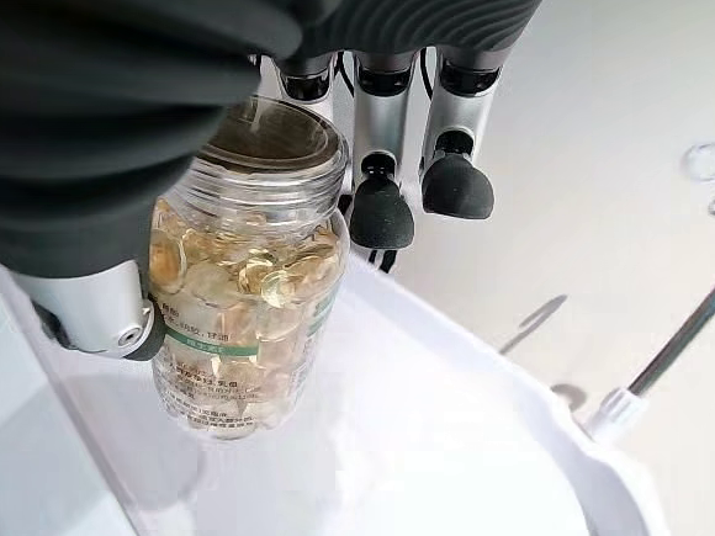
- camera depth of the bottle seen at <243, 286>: 8.1 cm
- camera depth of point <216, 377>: 9.3 cm
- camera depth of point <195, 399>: 9.7 cm
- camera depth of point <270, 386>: 10.3 cm
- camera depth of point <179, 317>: 8.3 cm
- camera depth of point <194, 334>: 8.5 cm
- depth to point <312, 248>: 8.7 cm
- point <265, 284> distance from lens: 8.2 cm
